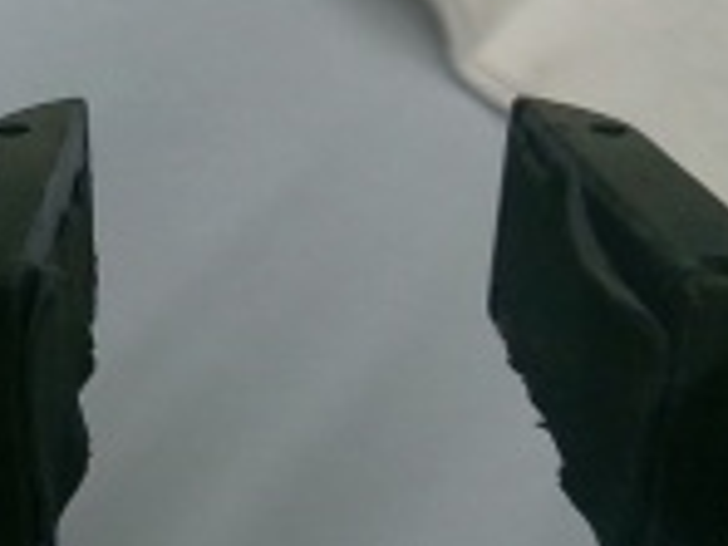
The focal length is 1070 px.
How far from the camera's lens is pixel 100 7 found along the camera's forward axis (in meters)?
0.18

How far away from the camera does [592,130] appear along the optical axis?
0.10 meters

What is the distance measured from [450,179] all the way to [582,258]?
95 mm

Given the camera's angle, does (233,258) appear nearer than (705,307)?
No

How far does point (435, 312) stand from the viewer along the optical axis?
0.18 m

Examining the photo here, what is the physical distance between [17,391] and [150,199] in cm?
9.8

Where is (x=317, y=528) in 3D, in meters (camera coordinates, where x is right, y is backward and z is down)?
(-0.007, -0.158, 0.037)

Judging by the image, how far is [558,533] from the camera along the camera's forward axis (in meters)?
0.17

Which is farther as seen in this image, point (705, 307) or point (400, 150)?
point (400, 150)

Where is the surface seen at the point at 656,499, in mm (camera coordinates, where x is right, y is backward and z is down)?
(22, -84, 17)

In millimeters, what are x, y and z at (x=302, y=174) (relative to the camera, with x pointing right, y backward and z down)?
(-11, -180, -17)

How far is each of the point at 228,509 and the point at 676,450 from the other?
0.286ft

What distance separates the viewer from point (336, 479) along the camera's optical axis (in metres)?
0.16

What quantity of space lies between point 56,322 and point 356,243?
9.9cm

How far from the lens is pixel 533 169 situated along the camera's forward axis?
10.4 cm

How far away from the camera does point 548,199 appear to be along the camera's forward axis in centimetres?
10.0

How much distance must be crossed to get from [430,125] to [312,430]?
59 millimetres

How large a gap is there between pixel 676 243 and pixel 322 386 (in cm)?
9.0

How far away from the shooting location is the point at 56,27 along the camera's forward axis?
18.0cm

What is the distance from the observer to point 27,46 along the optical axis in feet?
0.58
